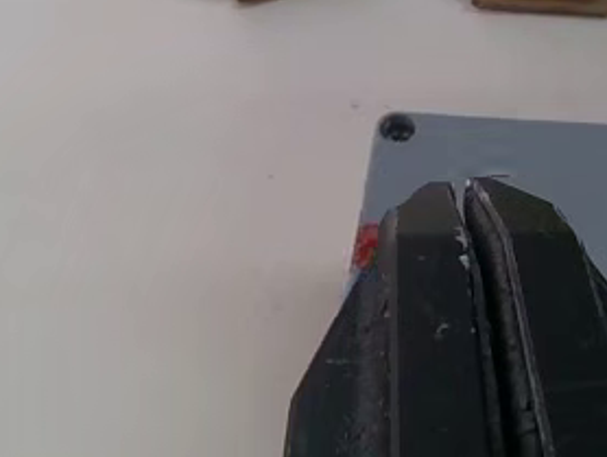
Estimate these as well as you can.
1. From where the camera sits, does point x=300, y=388 lie nearer than point x=533, y=36? (Y/N)
Y
2. From where the camera sits, does point x=413, y=377 lie nearer than point x=470, y=22? (Y/N)
Y
3. From where the camera sits, does point x=422, y=324 lie nearer than point x=49, y=285? (Y/N)
Y
4. Let me know whether point x=90, y=248 is farther from the camera than 10 centimetres. (Y/N)
Y
5. Point x=49, y=285 from point x=413, y=377, distance? Roughly is fine.
19 centimetres
6. how far point x=300, y=388 from point x=533, y=36
Roughly is fine.
22 centimetres
7. What is the Euclidean distance between point x=90, y=248 and point x=422, y=324? Roughly is fine.
19 centimetres
